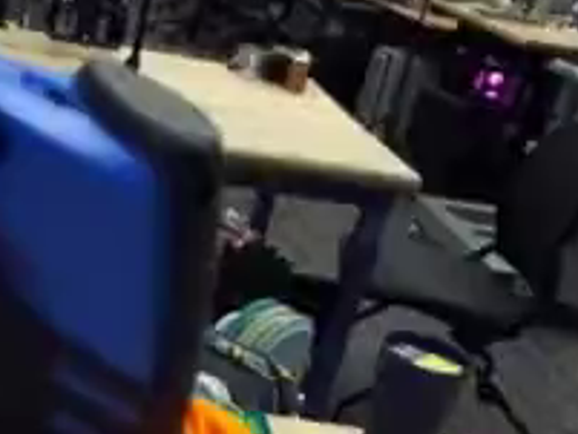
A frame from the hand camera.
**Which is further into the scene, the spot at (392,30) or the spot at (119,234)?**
The spot at (392,30).

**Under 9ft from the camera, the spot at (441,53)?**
No.

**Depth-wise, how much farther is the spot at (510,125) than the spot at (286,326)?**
8.9ft.

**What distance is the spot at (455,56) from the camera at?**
13.3ft.

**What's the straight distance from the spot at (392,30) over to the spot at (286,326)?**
11.0ft.

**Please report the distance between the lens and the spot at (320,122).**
7.5ft.

